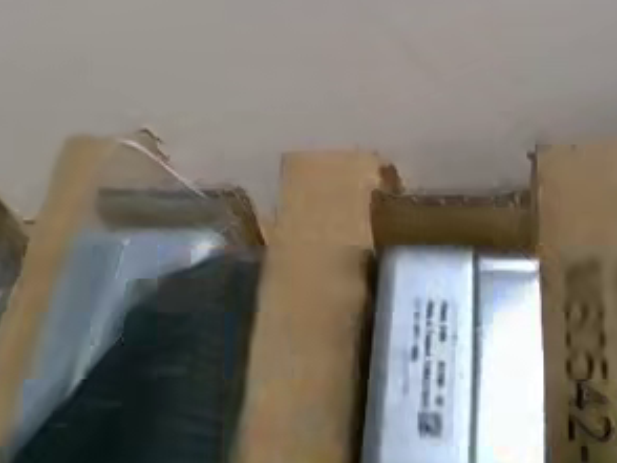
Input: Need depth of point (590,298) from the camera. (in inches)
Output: 4.7 inches
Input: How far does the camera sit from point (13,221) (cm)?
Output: 14.9 centimetres
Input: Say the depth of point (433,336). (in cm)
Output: 12.0 centimetres
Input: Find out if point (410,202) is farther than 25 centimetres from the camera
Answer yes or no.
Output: no
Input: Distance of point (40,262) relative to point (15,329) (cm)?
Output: 1.3 centimetres
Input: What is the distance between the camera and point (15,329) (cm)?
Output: 13.4 centimetres
